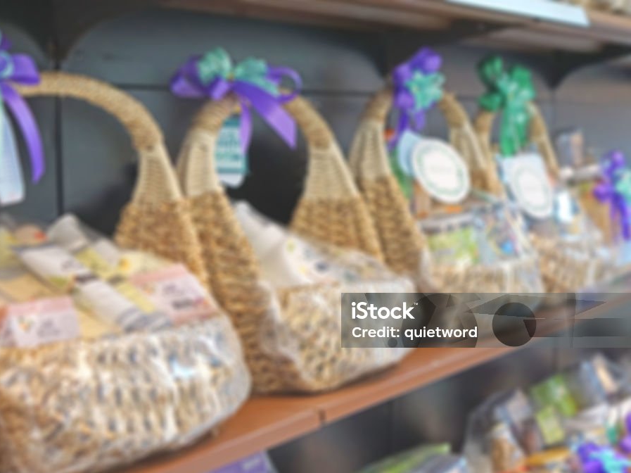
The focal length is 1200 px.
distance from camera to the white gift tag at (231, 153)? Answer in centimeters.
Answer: Approx. 142.0 cm.
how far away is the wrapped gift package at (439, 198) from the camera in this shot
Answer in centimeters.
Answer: Approx. 153.2 cm.
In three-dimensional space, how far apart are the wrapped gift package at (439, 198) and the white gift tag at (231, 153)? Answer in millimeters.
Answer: Approx. 290 mm.
